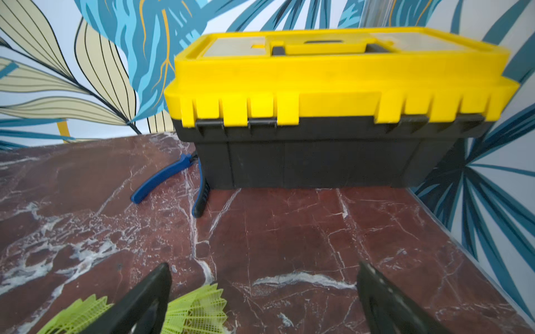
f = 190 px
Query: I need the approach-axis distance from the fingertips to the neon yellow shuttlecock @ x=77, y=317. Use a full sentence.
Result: In the pointing direction, the distance still to close between the jaws and the neon yellow shuttlecock @ x=77, y=317 is 2.6 centimetres.
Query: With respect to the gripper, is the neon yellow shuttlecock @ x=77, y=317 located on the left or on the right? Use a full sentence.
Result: Compared with the jaws, the neon yellow shuttlecock @ x=77, y=317 is off to the left.
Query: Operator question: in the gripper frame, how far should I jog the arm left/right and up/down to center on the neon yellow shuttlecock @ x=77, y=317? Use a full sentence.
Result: To center the neon yellow shuttlecock @ x=77, y=317 on the tool axis, the gripper moves 16.1 centimetres to the left and 9.4 centimetres down.
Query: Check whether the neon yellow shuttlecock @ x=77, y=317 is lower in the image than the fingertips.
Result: Yes.
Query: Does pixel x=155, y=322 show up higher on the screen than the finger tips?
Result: No.
